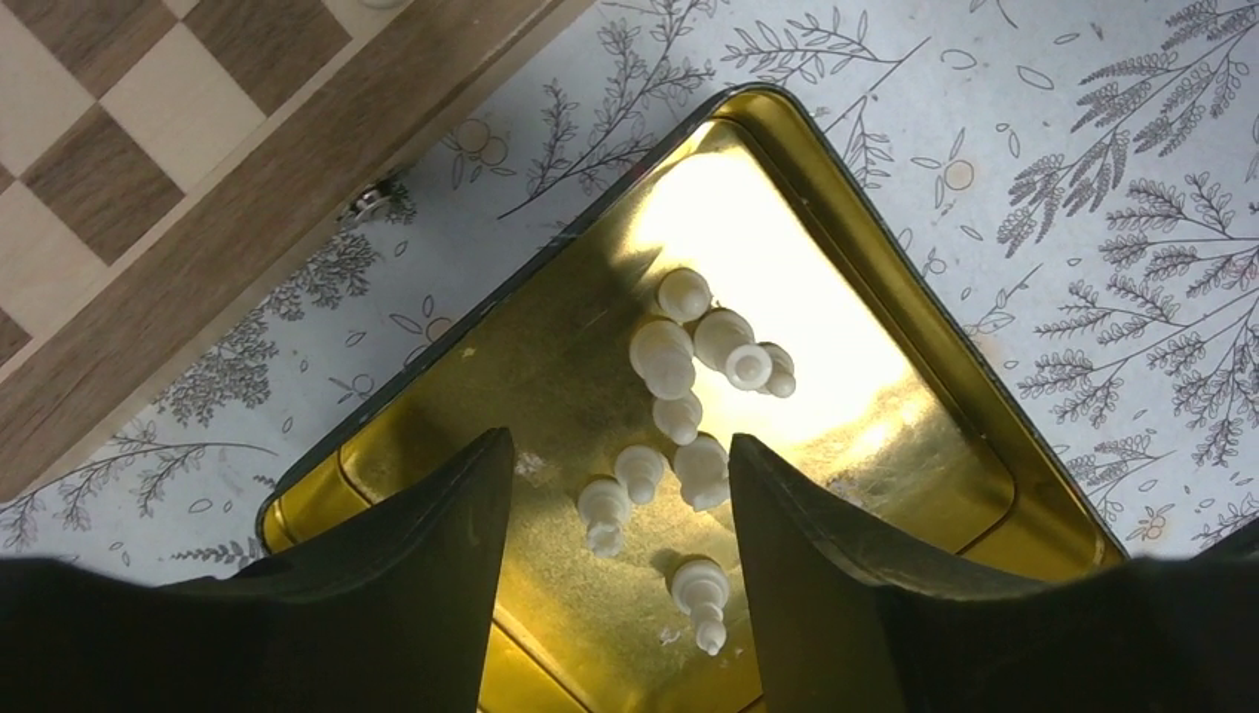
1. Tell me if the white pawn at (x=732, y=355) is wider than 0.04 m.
No.
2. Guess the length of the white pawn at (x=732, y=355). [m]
About 0.027 m.
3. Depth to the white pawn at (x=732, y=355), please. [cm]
About 19.4 cm.
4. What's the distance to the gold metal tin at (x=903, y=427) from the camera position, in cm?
About 21.2 cm.
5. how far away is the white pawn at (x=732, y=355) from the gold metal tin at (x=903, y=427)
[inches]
About 2.6 in.
